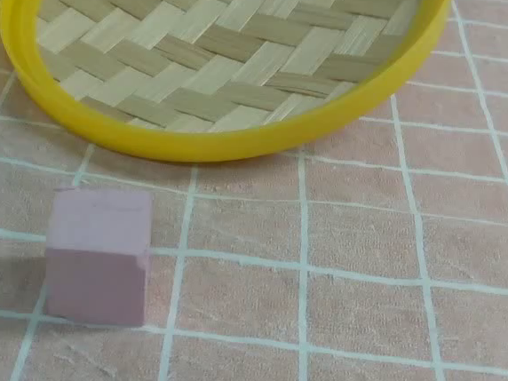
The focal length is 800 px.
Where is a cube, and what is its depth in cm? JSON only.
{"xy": [98, 254], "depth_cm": 26.2}
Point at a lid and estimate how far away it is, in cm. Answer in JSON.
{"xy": [223, 37], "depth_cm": 41.1}
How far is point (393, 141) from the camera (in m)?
0.386
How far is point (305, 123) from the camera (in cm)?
34.6
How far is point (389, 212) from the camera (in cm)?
34.4
